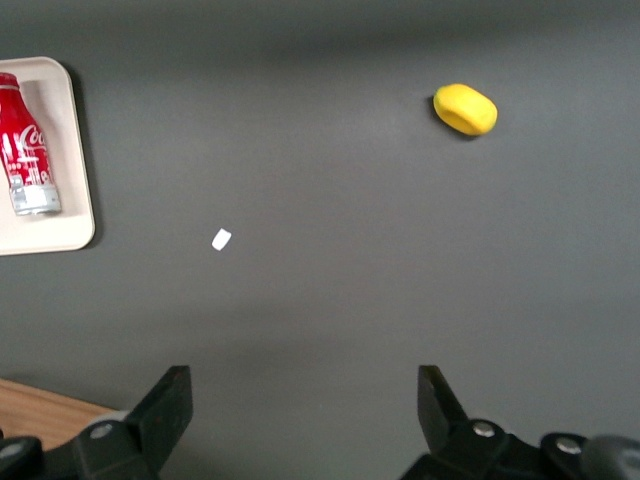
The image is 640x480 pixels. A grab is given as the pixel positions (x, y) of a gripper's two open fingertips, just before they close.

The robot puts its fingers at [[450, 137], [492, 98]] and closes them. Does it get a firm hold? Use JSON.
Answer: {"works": true}

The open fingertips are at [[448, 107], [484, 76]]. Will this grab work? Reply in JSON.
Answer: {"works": false, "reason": "finger_hits_object"}

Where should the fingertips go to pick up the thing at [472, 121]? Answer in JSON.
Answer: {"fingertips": [[446, 133], [471, 85]]}

